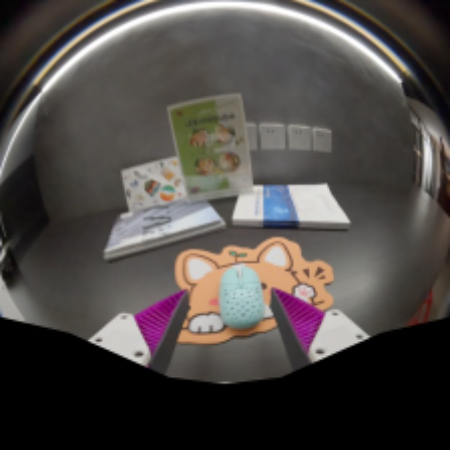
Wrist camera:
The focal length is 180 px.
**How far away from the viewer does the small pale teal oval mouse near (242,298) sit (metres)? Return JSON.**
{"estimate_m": 0.199}

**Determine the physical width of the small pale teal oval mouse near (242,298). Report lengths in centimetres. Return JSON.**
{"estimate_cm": 5.3}

